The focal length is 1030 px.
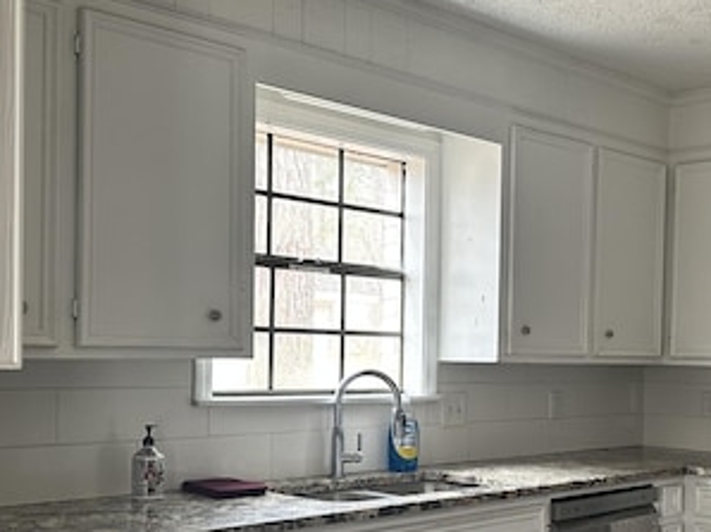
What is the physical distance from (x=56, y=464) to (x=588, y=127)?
2.33 meters

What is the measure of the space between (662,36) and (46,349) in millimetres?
2315

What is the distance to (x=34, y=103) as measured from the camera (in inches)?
102

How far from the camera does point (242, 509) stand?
266 cm

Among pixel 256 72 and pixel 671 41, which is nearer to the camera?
pixel 256 72

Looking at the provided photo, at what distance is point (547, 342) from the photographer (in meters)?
3.78

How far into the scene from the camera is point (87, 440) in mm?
2864

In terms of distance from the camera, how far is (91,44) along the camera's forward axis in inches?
106

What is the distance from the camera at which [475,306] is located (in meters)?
3.69

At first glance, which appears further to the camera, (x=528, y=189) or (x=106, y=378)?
(x=528, y=189)

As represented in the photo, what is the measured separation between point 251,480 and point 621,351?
168 cm

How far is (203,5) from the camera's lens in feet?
9.60

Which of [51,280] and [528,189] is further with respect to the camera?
[528,189]

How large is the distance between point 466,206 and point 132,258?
1441 mm

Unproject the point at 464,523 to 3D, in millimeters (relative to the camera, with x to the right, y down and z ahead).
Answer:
(319, 764, 2979)

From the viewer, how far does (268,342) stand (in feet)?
11.1

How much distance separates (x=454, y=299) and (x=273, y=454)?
942mm

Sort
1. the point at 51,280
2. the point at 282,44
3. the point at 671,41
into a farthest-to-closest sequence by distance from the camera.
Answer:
the point at 671,41 → the point at 282,44 → the point at 51,280

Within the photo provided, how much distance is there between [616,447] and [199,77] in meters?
2.54

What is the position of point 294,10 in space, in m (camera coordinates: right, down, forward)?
(-0.16, -0.73, 3.13)

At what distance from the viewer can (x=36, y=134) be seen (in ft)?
8.48

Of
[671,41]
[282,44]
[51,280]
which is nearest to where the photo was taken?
[51,280]

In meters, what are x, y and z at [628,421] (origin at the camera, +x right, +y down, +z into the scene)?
(1.24, 0.70, 4.51)
